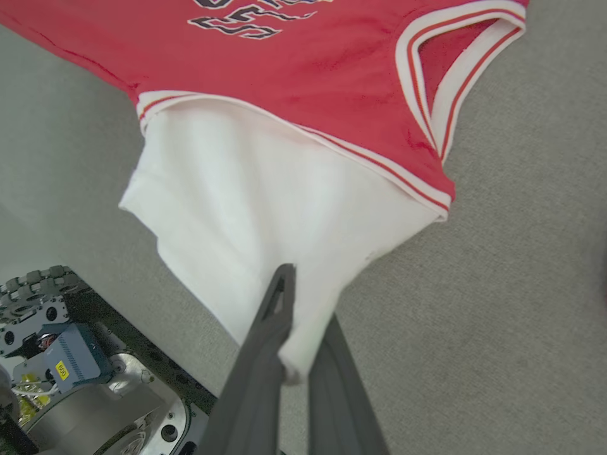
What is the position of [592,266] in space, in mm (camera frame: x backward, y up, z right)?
(-199, -25, 187)

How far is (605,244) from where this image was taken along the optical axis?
198mm

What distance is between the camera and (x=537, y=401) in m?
0.199

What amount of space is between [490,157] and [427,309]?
0.113m

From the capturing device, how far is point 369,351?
22.1cm

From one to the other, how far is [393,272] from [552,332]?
10.8 cm

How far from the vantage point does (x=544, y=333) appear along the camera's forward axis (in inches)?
7.96

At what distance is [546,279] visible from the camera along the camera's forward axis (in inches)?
7.99

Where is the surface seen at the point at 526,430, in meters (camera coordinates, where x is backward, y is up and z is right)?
(-0.197, -0.131, 0.144)

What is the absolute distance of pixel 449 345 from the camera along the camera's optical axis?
211 millimetres

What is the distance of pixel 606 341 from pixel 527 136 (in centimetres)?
14.3

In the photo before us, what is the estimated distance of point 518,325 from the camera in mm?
205

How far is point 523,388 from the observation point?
201mm

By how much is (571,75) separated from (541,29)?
0.130 ft

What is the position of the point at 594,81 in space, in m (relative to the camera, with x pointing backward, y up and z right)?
(-0.207, 0.101, 0.200)

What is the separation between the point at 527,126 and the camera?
0.688 feet

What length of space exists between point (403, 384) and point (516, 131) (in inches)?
7.48

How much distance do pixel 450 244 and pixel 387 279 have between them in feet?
0.161
